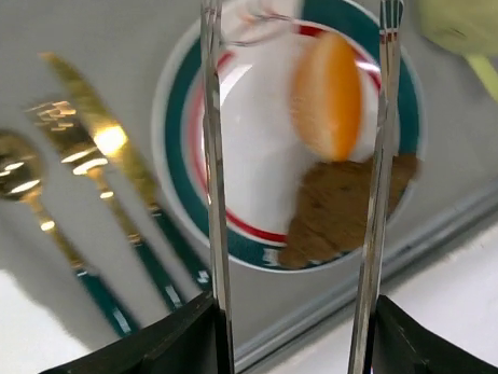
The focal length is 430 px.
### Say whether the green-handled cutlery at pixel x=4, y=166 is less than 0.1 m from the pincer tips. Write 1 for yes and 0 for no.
0

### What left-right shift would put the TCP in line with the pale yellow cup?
Close to 0.107 m to the right.

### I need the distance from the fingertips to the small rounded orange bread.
Estimated at 0.170 m.

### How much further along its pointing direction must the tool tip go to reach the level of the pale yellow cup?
That'd be 0.191 m.

